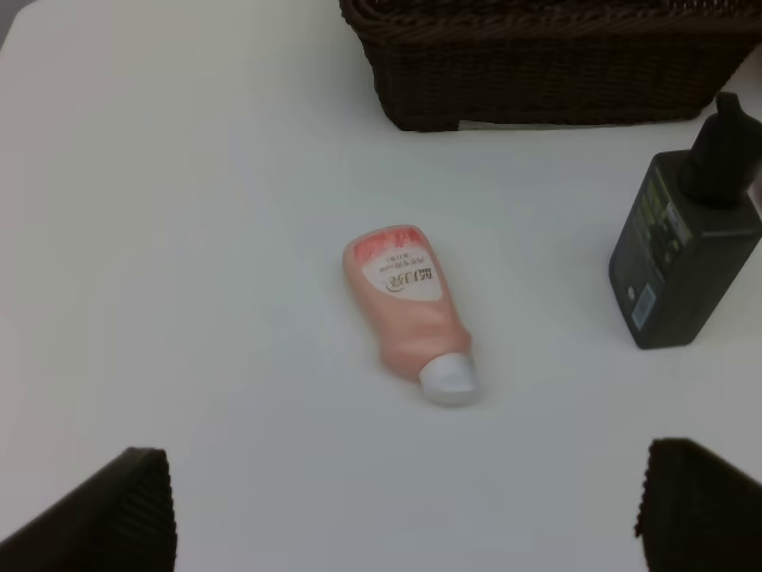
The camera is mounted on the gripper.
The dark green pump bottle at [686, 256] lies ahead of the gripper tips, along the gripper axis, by 9 inches.
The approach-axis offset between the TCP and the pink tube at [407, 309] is 10 inches.
